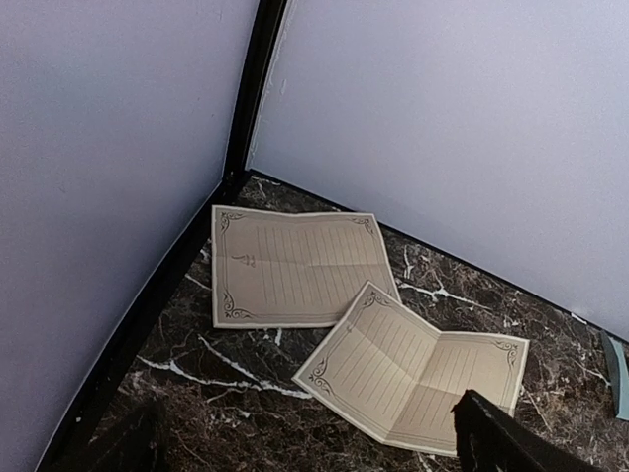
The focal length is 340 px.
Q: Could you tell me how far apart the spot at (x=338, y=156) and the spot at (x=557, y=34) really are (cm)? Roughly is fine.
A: 39 centimeters
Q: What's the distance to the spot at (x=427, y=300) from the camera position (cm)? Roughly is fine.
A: About 49 centimeters from the camera.
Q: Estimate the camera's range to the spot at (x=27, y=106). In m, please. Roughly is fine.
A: I'd estimate 0.12 meters.
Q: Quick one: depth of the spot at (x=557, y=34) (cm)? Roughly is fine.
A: 32 centimeters from the camera.
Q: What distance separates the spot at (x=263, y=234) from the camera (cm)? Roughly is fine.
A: 47 centimeters from the camera.
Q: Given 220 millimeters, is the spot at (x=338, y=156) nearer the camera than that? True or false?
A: false
